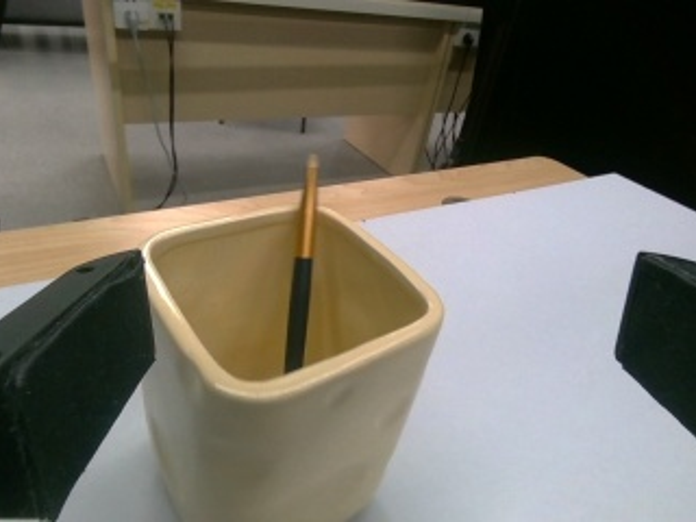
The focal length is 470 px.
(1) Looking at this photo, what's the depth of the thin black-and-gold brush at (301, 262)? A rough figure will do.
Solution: The thin black-and-gold brush at (301, 262) sits about 7 inches away.
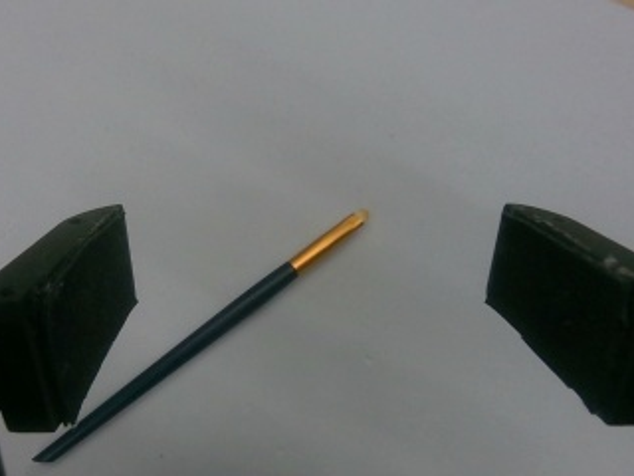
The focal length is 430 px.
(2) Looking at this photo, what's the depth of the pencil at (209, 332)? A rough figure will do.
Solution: The pencil at (209, 332) sits about 6 inches away.
